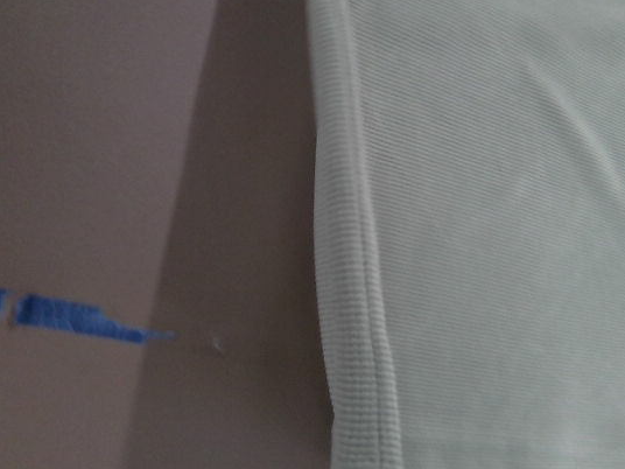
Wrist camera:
[request] Please compare the spot at (188, 390) and the spot at (594, 13) and say which is nearer to the camera.
[reply] spot at (188, 390)
[request] Please compare the spot at (467, 210) and the spot at (83, 132) and say which is nearer to the camera.
[reply] spot at (83, 132)
[request] Please compare the spot at (91, 372) and the spot at (508, 254) and say which is nearer to the camera.
[reply] spot at (91, 372)
[request] I want to know how far the spot at (594, 407) is from the camera. Give it in m.
[reply] 0.274
[request] Calculate the distance from the spot at (508, 254) to the spot at (83, 132). Give it in m.
[reply] 0.189
[request] Kindly provide the distance between the spot at (594, 407) and the spot at (188, 390). Give it in m.
[reply] 0.208
[request] Report the point-to-point distance between the spot at (594, 13) and the spot at (467, 210). Give it in m.
[reply] 0.133
